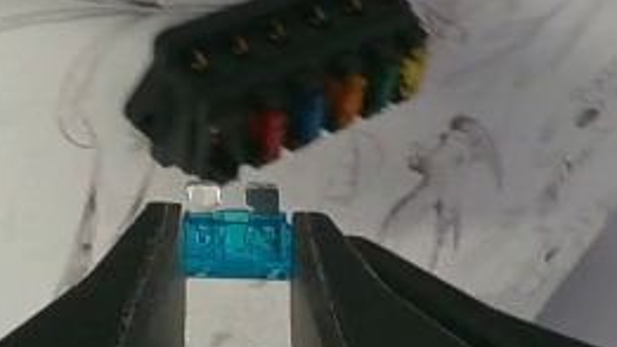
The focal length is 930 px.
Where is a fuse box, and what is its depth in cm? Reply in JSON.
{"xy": [254, 50], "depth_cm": 29.0}
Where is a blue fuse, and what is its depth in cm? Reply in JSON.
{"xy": [242, 249], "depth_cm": 13.1}
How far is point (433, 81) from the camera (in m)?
0.408
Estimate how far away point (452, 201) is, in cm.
50.0
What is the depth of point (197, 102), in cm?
27.6
